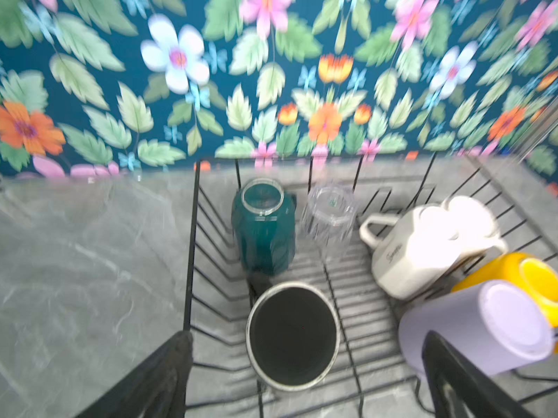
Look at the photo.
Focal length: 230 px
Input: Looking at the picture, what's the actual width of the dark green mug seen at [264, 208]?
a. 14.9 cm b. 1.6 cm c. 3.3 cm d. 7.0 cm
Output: d
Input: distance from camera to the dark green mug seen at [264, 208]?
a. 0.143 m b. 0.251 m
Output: b
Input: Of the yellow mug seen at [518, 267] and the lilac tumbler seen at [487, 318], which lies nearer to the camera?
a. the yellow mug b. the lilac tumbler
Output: b
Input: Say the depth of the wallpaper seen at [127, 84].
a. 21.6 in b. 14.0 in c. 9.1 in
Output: b
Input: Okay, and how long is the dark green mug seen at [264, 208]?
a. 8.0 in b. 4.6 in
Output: b
